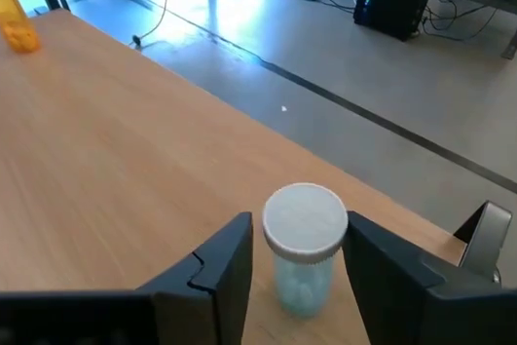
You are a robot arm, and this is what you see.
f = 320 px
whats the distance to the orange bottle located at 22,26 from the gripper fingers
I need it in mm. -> About 281 millimeters straight-line.
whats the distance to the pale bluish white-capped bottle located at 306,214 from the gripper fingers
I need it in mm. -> Roughly 15 millimeters.
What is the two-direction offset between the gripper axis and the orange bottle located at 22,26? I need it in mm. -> Move the gripper 208 millimeters left and 75 millimeters up.
